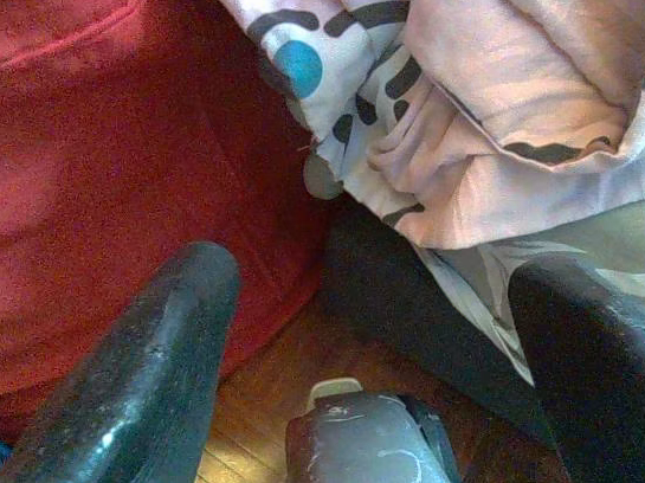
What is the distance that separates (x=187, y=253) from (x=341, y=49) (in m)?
0.169

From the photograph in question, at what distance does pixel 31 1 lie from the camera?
19.1 cm

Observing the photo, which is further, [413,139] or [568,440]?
[413,139]

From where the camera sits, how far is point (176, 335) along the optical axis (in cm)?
6.9

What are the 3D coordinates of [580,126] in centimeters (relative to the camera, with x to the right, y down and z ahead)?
(10.3, -4.6, 18.6)

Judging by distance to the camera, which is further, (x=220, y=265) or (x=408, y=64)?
(x=408, y=64)

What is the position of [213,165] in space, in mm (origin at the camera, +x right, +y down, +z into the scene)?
(-90, -62, 395)

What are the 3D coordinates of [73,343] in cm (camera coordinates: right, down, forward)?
(-18.1, 7.5, 35.0)

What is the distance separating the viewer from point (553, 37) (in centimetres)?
18.6

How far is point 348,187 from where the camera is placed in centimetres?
31.2

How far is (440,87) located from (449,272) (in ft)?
0.622

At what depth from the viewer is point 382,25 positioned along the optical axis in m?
0.230

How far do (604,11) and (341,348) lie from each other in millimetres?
492

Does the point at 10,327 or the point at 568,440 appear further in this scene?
the point at 10,327

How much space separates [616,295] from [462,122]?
0.157 m

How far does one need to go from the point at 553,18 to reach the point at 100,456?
0.206 m

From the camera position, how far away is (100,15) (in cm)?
22.1

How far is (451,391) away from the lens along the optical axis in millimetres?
580

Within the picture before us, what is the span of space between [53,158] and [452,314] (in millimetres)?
315

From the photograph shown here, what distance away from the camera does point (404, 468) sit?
174 millimetres

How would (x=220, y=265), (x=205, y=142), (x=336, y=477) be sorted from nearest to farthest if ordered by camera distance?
(x=220, y=265)
(x=336, y=477)
(x=205, y=142)

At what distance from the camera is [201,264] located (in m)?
0.088

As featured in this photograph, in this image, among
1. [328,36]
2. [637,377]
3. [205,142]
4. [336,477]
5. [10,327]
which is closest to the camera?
[637,377]
